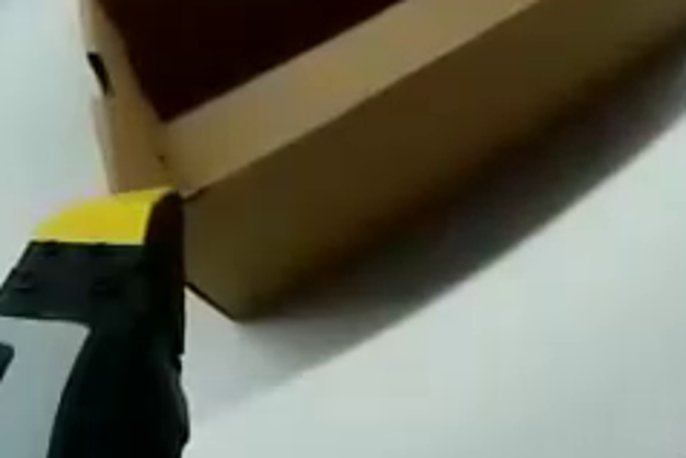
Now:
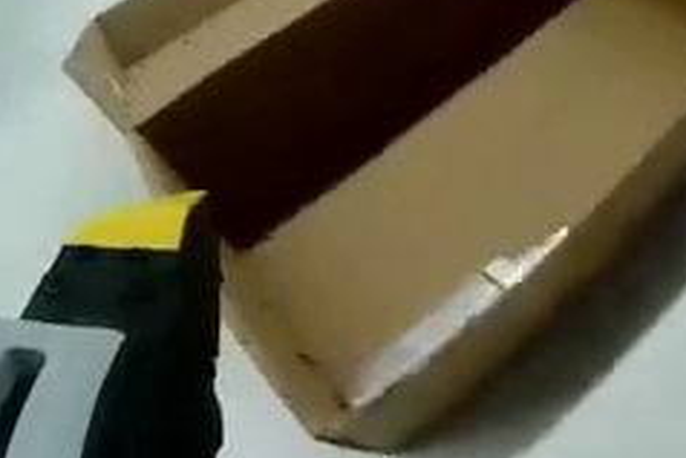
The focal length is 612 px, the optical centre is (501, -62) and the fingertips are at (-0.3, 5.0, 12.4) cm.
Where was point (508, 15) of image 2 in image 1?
out of view
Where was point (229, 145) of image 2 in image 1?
[181, 25]
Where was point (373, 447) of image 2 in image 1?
[224, 309]
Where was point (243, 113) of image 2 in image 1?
out of view
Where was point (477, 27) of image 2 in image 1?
out of view
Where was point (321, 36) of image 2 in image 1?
out of view
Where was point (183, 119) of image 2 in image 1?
out of view
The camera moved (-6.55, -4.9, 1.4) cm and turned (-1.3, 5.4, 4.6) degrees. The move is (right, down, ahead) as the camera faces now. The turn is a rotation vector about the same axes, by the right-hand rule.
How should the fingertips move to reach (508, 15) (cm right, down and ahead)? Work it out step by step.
Same point in image 1: out of view, so can't triangulate
Estimated depth: about 35.6 cm
Right of the camera = (x - centre x) * depth / focal length = (508 - 501) * 35.6 / 612 = 0.4 cm
Down from the camera = (y - centre y) * depth / focal length = (15 - (-62)) * 35.6 / 612 = 4.5 cm
Offset = (right, down, depth) - fingertips = (0.4, 4.5, 35.6) - (-0.3, 5.0, 12.4) = (0.7, -0.5, 23.2) cm
Between the fingers? no
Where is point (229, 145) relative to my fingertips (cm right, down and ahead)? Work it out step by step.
Same point in image 1: (181, 25)
Lens distortion: too large to triangulate
Estimated depth: about 24.7 cm
Right of the camera: about -12.4 cm
Down from the camera: about 9.4 cm
Offset = (right, down, depth) - fingertips = (-12.4, 9.4, 24.7) - (-0.3, 5.0, 12.4) = (-12.1, 4.4, 12.3) cm
Between the fingers? no
